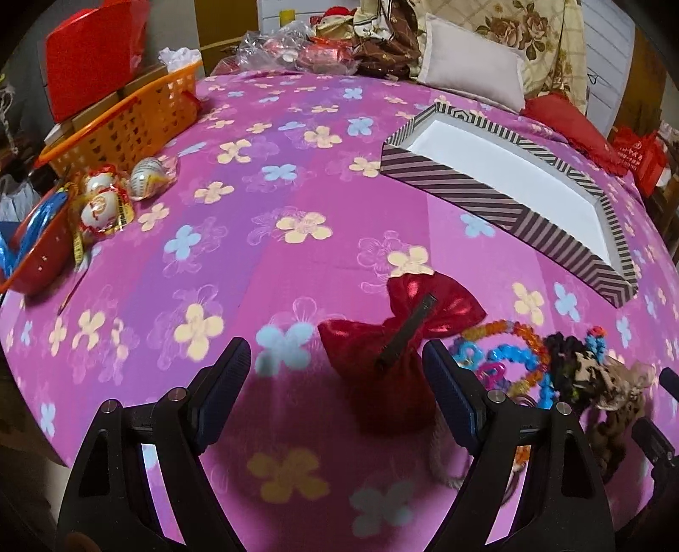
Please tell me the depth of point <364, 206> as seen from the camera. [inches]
About 8.9 in.

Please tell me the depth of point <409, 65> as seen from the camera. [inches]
About 24.8 in.

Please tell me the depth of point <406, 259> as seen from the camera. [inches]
About 7.6 in.

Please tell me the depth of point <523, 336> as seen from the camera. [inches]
About 6.0 in.

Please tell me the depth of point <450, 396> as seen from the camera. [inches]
About 3.2 in.

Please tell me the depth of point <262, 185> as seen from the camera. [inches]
About 9.6 in.

